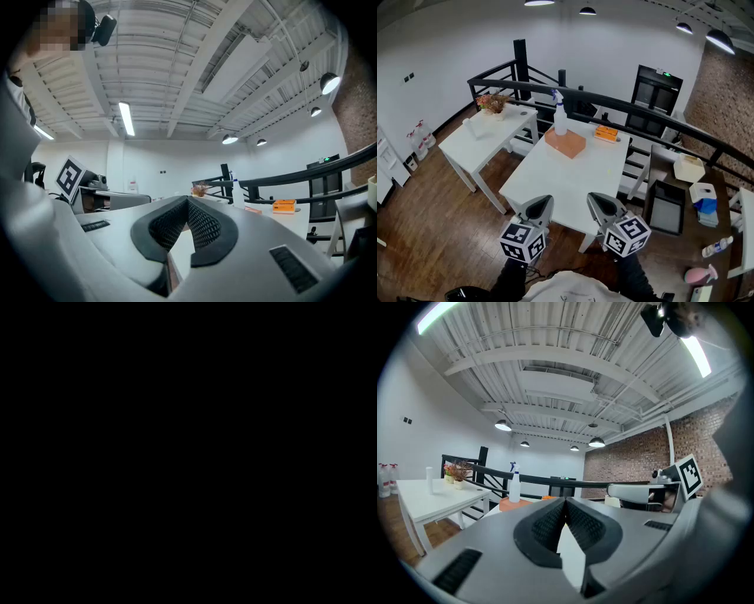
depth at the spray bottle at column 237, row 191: 0.82 m.
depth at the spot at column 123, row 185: 3.85 m.
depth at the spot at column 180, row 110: 3.30 m.
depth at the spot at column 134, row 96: 2.69 m.
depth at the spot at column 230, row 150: 6.66 m.
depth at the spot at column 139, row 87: 2.38 m.
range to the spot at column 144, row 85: 2.38 m.
